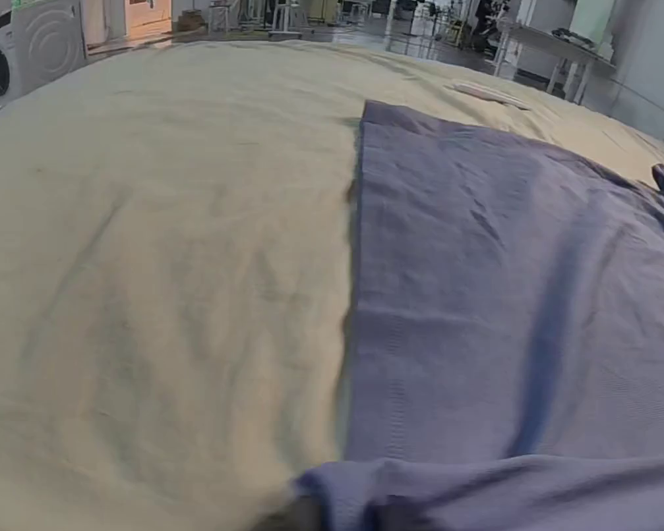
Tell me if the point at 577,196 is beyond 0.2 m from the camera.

Yes

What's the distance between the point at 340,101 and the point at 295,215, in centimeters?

My estimate is 28.2 cm.

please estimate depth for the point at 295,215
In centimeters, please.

I'd estimate 23.1 cm.

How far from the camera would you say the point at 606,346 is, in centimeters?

Somewhere near 16.7 cm.

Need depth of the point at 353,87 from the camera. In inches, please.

Roughly 20.2 in from the viewpoint.

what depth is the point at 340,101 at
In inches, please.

It's 17.7 in away.

